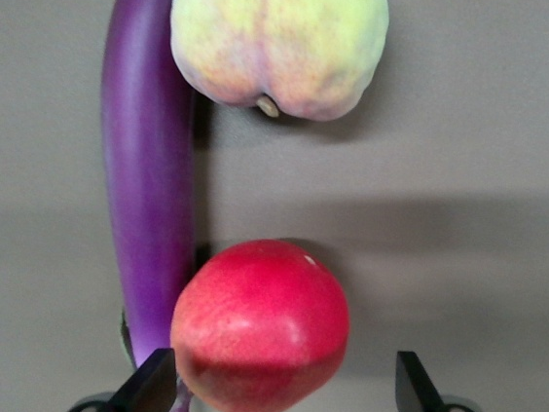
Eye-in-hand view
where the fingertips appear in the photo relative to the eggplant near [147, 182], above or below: below
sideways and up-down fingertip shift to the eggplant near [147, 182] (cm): left: 6.4, up: 7.7
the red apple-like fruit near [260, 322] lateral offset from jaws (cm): left: 1.0
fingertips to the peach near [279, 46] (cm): 12.4
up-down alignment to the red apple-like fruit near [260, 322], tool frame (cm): up: 2.2
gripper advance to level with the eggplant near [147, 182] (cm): 1.4
